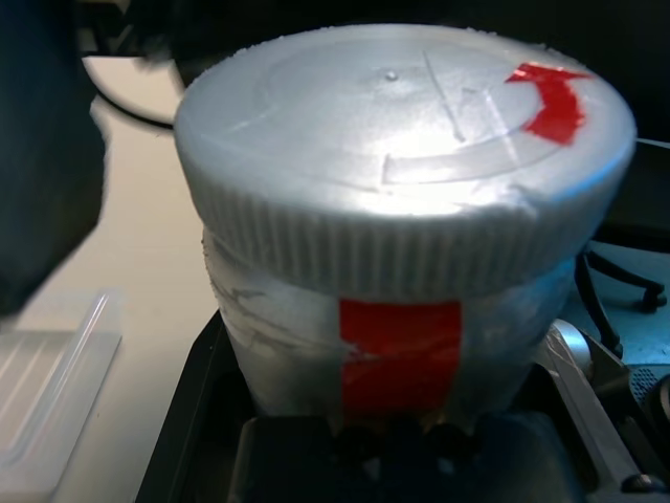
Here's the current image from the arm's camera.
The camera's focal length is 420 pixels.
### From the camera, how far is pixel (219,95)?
0.064 meters.

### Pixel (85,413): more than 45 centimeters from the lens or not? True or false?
False.

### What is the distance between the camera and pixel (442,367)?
0.061 meters.

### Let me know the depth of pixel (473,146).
0.053 meters.

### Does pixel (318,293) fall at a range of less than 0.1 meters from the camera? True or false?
True.

